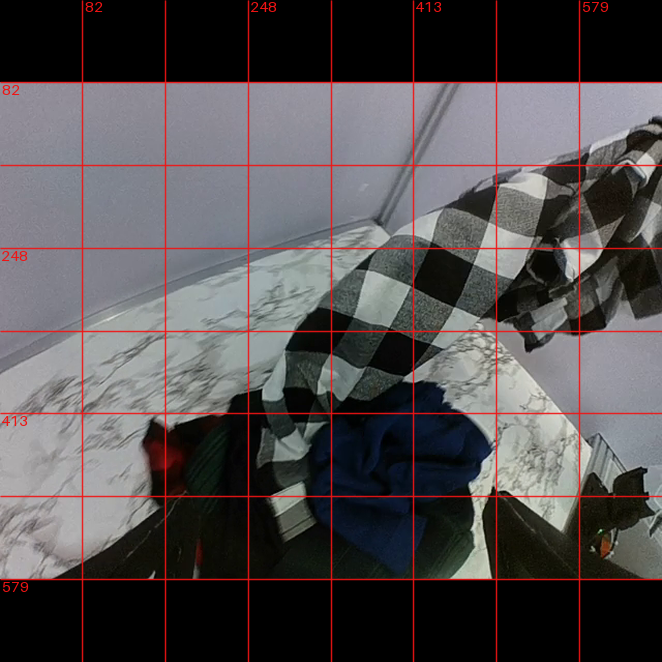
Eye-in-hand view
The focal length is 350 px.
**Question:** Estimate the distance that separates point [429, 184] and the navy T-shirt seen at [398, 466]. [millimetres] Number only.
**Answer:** 616

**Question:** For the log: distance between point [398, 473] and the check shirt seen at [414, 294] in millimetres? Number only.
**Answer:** 196

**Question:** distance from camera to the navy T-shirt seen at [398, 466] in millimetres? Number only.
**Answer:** 326

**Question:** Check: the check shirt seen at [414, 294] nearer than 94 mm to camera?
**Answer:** no

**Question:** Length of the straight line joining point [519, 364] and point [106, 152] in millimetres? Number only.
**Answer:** 774

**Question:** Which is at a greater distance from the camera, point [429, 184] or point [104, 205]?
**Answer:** point [429, 184]

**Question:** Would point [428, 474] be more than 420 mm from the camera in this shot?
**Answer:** no

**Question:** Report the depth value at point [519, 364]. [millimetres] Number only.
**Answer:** 657

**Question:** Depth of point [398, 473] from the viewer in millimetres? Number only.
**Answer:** 325

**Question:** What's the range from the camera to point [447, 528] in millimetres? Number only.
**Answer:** 315

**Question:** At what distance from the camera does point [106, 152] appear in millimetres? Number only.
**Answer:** 283

